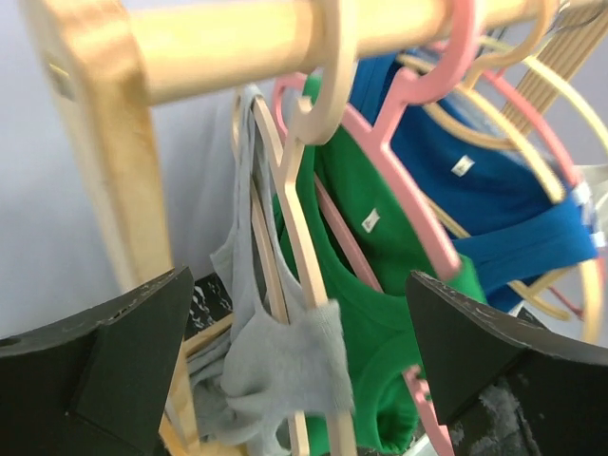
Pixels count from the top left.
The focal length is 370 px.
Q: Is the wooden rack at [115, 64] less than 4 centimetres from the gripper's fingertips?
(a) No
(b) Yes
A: (a) No
